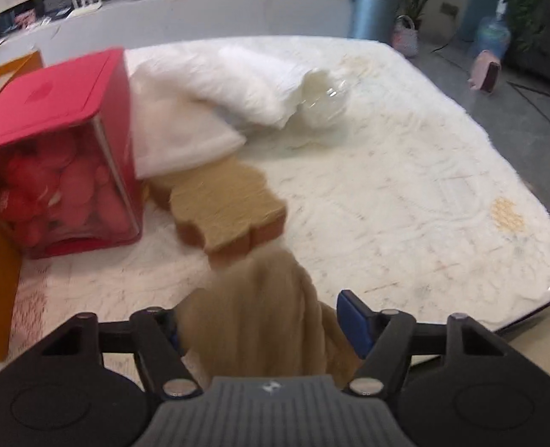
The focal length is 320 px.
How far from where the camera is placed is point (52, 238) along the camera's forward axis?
0.20m

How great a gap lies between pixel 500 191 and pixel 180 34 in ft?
5.26

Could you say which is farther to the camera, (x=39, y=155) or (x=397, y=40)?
(x=397, y=40)

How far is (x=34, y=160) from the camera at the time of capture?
0.510 feet

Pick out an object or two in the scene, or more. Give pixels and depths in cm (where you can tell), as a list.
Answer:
- tan flat cushion (228,201): 22.0 cm
- red-lidded clear box (50,146)
- lace tablecloth (427,188)
- brown plush toy (261,316)

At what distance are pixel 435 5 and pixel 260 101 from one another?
7.287 feet

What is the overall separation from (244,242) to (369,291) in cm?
9.5

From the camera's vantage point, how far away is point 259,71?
10.55 inches

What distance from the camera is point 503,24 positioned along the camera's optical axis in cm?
148.0

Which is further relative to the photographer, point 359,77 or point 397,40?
point 397,40

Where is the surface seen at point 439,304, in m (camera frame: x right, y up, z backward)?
(0.123, -0.061, -0.209)

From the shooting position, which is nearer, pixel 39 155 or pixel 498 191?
pixel 39 155

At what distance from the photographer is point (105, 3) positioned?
3.953ft

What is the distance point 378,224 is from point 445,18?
2.32 metres

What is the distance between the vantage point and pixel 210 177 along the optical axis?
0.23 m

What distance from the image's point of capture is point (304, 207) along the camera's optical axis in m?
0.26

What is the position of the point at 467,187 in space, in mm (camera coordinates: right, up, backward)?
(206, 38, -293)

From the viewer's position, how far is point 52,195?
0.18 meters
